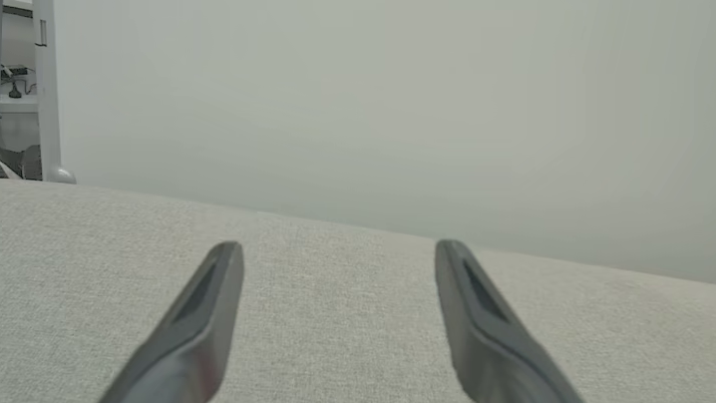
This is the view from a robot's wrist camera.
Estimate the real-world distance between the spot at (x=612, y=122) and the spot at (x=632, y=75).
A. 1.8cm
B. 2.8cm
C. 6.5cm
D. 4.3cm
C.
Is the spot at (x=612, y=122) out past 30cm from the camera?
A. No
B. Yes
B.
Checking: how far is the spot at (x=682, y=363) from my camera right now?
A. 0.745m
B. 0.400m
B.
